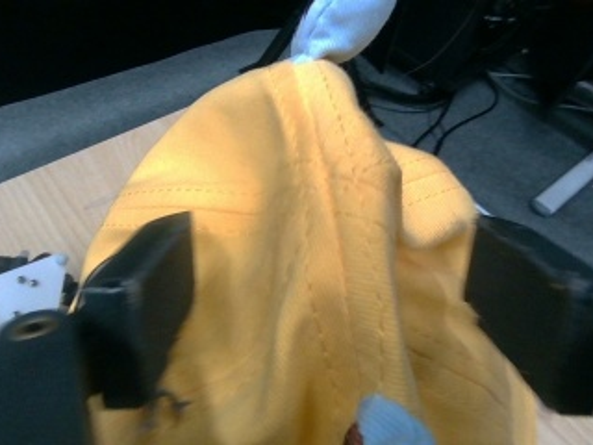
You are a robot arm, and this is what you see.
What distance is the spot at (x=540, y=152) from the camera at?
A: 3.0 m
B: 1.5 m
Answer: B
At what distance from the camera does the spot at (x=540, y=125) appear?
A: 3.5 m
B: 1.6 m
Answer: B
Check: the spot at (x=523, y=117) nearer than 4 m to camera?
A: No
B: Yes
Answer: B
What's the z-distance of the spot at (x=39, y=295) from the camera?
Answer: 0.2 m
Is the spot at (x=258, y=47) nearer the camera than the spot at (x=82, y=234), or is it the reverse?
A: the spot at (x=258, y=47)
B: the spot at (x=82, y=234)
Answer: B
